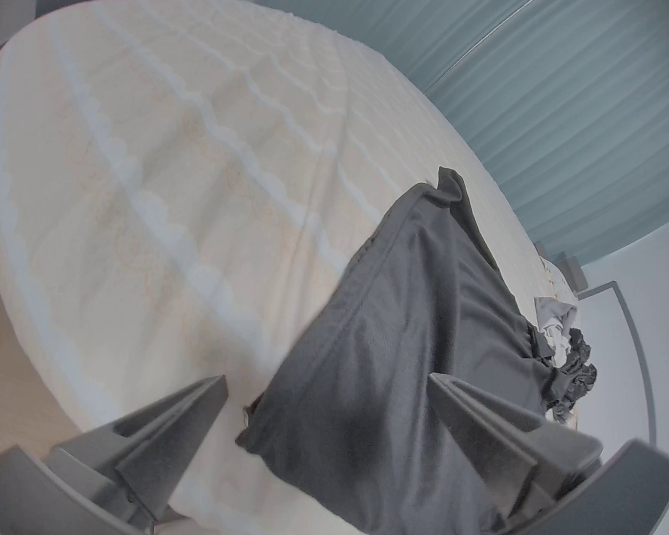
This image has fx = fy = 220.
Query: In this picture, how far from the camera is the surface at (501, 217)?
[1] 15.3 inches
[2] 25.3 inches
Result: [2] 25.3 inches
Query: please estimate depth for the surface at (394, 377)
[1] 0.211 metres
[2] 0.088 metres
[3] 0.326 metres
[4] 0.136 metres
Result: [4] 0.136 metres
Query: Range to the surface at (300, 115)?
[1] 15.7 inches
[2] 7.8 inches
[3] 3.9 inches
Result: [2] 7.8 inches
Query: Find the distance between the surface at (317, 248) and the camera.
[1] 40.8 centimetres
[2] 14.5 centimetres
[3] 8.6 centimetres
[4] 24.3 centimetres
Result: [2] 14.5 centimetres
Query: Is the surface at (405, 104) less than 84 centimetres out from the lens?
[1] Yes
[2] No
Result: [1] Yes
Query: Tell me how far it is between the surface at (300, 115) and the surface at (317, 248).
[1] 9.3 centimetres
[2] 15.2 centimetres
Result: [2] 15.2 centimetres
